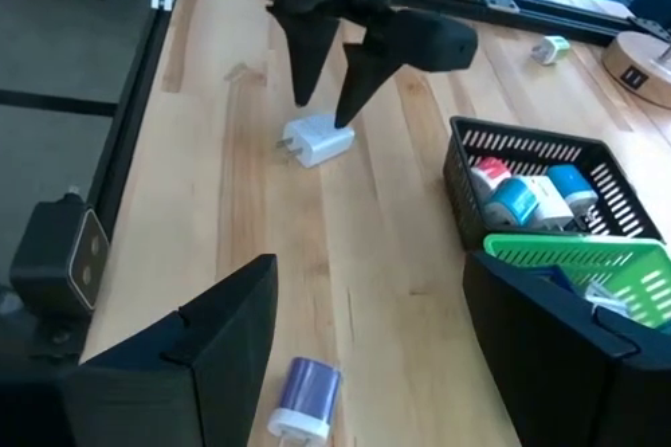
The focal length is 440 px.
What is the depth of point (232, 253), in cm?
29.1
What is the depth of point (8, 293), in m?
0.245
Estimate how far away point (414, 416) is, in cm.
25.3
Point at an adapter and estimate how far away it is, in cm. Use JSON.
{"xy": [316, 141], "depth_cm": 34.3}
